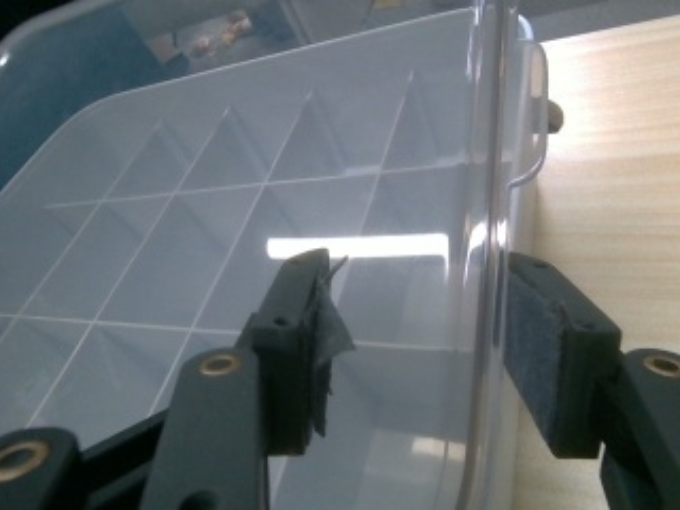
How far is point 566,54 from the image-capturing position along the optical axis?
0.293m

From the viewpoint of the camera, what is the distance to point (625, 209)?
211 millimetres

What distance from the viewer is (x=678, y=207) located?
200 mm

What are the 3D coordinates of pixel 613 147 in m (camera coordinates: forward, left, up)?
(0.234, -0.145, 0.057)

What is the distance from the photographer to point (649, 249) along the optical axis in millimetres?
195

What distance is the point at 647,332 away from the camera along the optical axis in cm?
17.6

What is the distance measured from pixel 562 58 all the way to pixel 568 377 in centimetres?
28.9

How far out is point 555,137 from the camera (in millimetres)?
255

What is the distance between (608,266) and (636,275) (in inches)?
0.45

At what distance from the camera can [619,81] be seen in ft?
0.853

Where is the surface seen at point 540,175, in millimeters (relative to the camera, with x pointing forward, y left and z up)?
(244, -109, 43)

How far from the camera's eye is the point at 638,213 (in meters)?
0.207

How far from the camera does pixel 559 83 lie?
0.279 m

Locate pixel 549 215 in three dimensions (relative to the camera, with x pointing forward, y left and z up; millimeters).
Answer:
(226, -106, 20)
